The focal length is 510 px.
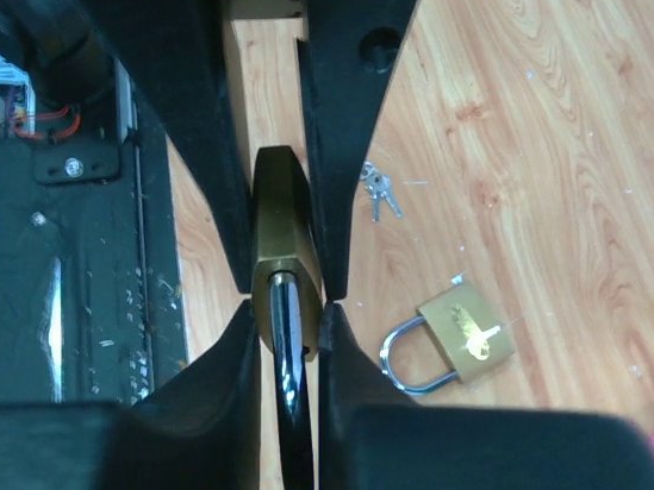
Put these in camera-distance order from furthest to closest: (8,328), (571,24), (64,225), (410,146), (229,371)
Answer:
(571,24), (410,146), (64,225), (8,328), (229,371)

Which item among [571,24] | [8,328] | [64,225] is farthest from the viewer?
[571,24]

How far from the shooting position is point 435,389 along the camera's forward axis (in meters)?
0.391

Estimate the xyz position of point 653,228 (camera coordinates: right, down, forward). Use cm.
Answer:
(29.4, -1.4, 46.4)

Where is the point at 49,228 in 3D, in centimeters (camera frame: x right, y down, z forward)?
(-22.5, -1.3, 40.9)

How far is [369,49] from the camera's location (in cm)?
9.2

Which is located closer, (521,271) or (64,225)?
(64,225)

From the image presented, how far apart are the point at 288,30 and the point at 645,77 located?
14.33 inches

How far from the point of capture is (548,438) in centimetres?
3.3

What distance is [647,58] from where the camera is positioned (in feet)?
1.749

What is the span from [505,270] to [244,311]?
0.351 meters

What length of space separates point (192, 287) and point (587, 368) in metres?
0.325

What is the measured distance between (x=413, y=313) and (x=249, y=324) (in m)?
0.311

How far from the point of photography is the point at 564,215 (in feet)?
1.511

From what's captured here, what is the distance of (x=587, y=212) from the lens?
46.4 cm

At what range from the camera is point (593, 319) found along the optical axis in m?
0.429

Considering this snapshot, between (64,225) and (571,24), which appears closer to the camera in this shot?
(64,225)

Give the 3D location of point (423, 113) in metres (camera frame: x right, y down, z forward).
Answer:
(0.091, -0.124, 0.485)

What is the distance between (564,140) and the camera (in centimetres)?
48.8

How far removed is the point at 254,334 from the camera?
0.376 feet

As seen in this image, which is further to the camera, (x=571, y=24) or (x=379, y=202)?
(x=571, y=24)

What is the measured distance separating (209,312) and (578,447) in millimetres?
387

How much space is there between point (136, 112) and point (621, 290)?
0.456 meters
